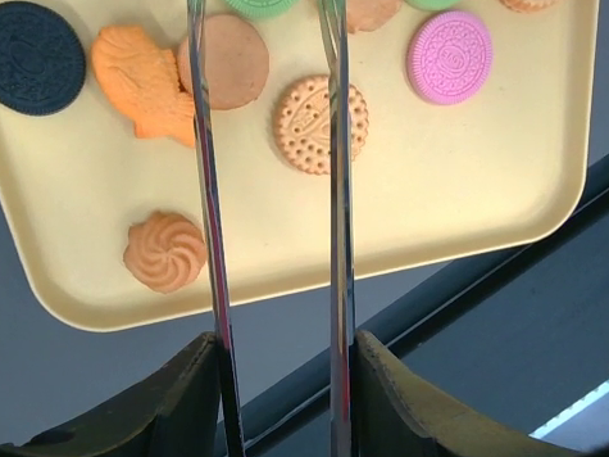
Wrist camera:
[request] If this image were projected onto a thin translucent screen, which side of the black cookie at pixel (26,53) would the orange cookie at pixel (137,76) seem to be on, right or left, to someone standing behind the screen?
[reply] Left.
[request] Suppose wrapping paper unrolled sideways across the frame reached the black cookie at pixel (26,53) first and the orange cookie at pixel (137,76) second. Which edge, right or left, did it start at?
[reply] Left.
